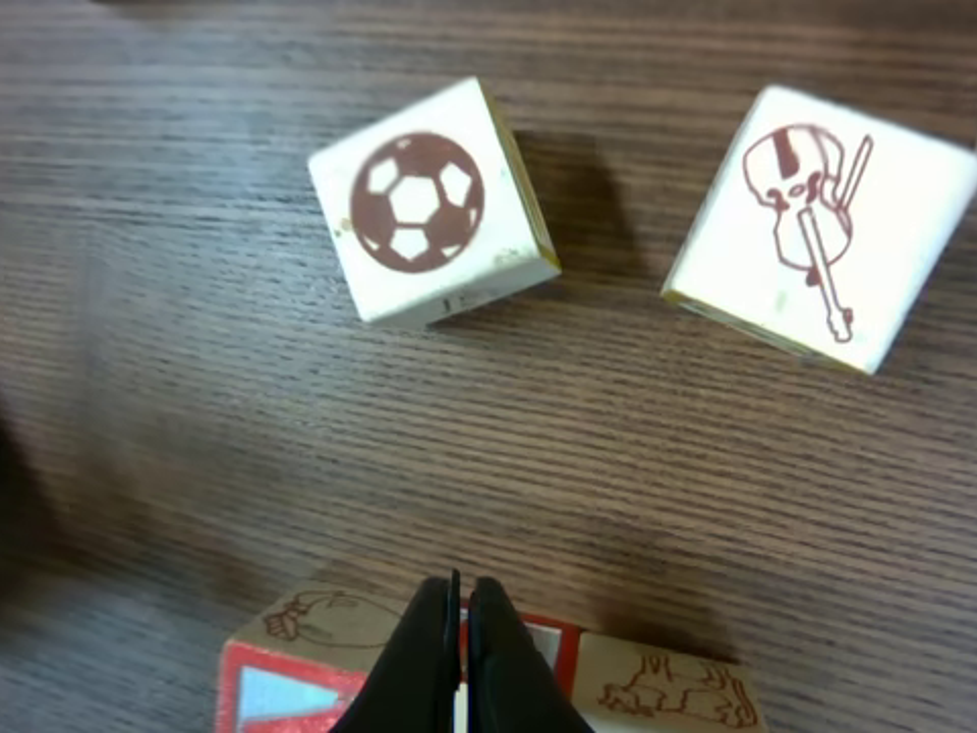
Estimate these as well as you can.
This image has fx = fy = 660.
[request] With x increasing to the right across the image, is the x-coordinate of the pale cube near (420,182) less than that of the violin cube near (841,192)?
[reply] yes
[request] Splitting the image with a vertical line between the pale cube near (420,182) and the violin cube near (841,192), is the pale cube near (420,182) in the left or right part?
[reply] left
